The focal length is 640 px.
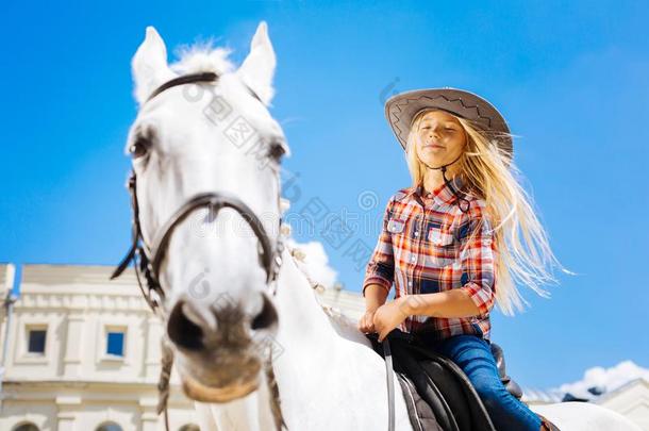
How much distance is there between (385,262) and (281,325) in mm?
864

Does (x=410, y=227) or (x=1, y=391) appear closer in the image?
(x=410, y=227)

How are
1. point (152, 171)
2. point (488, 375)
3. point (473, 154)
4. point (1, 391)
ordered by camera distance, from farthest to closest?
point (1, 391), point (473, 154), point (488, 375), point (152, 171)

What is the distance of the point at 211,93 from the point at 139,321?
941 inches

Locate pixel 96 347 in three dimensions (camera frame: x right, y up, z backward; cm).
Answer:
(-856, -495, -2409)

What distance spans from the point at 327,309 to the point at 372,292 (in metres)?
0.45

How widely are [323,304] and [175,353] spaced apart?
919mm

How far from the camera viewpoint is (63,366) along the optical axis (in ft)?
78.0

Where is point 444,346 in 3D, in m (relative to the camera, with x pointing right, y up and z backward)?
(0.47, -0.52, -2.53)

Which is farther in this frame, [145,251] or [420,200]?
[420,200]

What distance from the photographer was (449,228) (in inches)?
103

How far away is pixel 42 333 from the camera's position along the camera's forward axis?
79.6 ft

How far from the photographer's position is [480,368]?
239 centimetres

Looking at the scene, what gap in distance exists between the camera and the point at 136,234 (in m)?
1.92

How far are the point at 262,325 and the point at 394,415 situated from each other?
75 cm

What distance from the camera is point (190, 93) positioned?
6.27 ft

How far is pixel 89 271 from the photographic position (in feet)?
80.8

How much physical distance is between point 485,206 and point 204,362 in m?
1.56

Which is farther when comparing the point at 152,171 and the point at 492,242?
the point at 492,242

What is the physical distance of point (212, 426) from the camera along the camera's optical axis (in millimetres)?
2100

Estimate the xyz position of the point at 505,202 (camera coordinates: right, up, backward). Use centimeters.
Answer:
(80, 6, -285)

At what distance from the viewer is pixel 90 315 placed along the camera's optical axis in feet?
79.9

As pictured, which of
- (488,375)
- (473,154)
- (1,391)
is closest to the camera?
(488,375)
